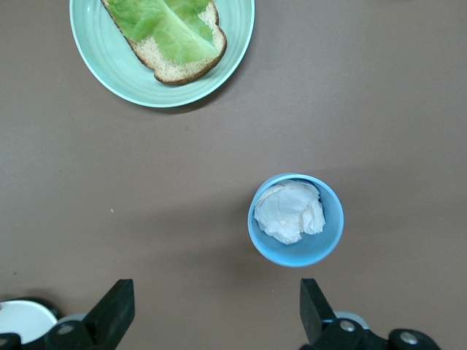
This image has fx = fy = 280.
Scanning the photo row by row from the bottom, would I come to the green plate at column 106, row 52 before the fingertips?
No
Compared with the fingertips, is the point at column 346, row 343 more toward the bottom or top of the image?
Bottom
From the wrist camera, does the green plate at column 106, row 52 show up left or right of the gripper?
left
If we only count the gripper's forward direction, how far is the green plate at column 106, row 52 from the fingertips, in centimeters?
17.3
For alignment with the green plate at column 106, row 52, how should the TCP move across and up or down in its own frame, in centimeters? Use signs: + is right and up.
[-13.8, 19.1]
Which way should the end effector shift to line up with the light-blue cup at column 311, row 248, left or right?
right
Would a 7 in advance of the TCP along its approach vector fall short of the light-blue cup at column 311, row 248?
No
